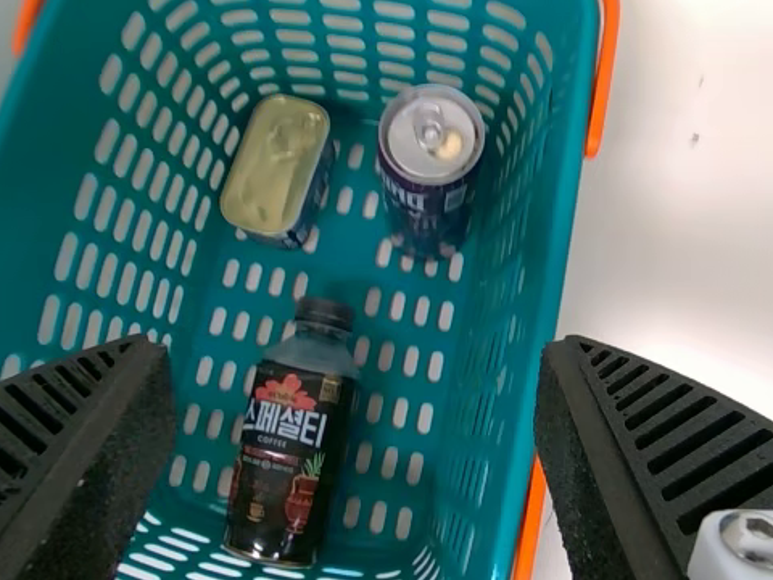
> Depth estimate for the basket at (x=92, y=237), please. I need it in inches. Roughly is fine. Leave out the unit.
14
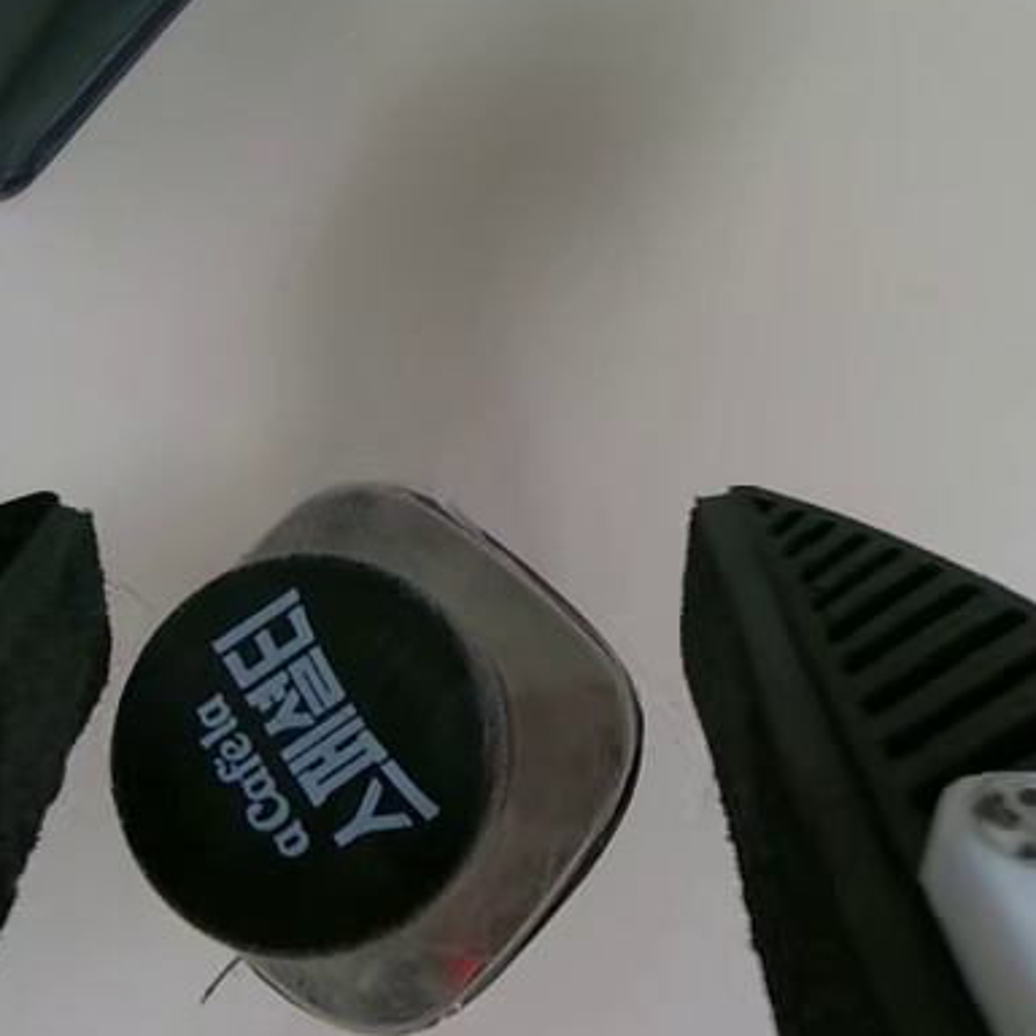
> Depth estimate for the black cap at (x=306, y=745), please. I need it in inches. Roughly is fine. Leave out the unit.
4
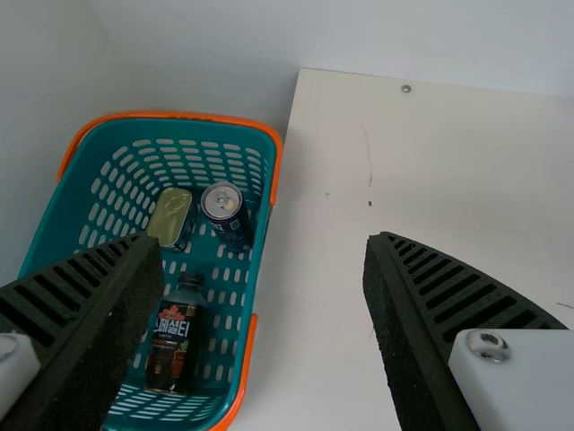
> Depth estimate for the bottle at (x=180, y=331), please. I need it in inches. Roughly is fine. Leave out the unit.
19
